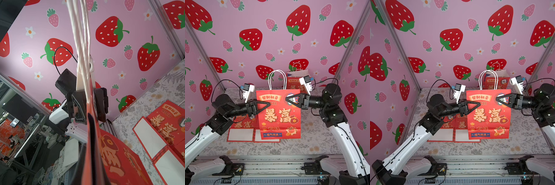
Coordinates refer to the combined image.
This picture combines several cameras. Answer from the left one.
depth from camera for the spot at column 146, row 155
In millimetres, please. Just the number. 522
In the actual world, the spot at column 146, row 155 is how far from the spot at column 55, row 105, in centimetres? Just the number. 66.7
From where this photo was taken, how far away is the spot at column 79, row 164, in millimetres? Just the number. 71
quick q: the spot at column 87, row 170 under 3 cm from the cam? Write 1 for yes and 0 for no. 0
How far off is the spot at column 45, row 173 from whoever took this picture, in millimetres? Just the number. 1158
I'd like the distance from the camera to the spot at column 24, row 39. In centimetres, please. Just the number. 64.6
